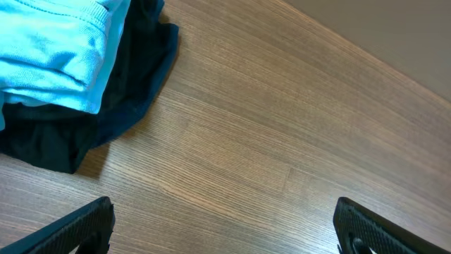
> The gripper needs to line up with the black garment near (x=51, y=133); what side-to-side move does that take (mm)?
158 mm left
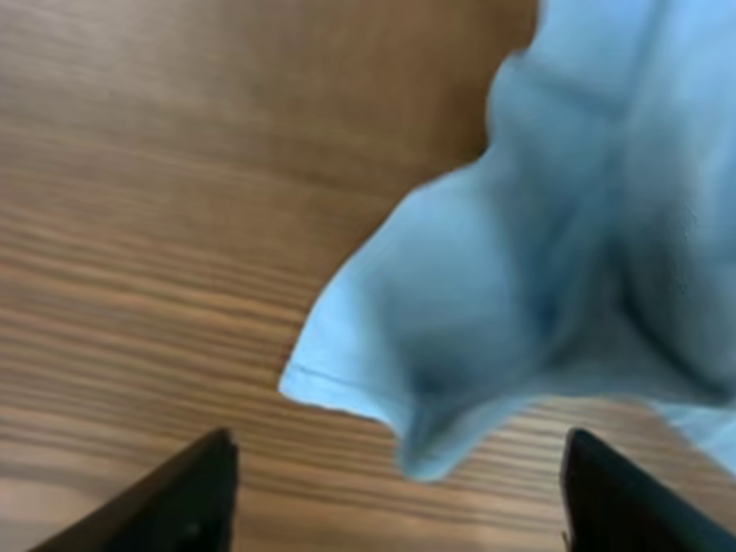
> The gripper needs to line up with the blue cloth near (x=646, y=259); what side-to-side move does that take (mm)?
99 mm right
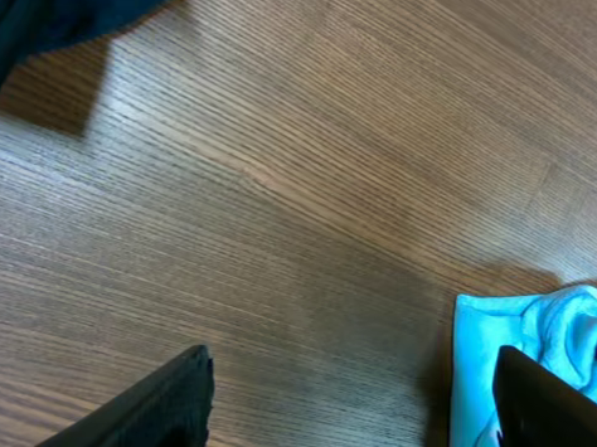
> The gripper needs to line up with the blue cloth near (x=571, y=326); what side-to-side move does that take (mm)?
136 mm right
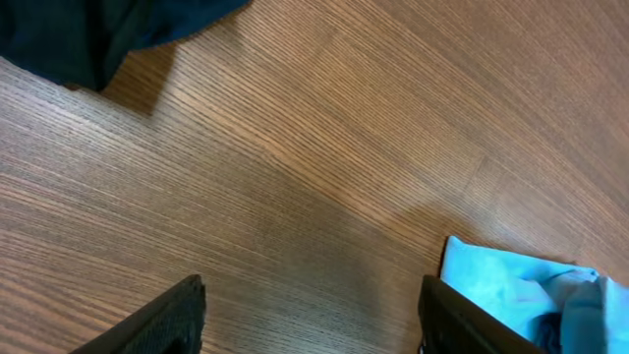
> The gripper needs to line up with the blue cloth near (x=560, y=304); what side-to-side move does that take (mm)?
236 mm right
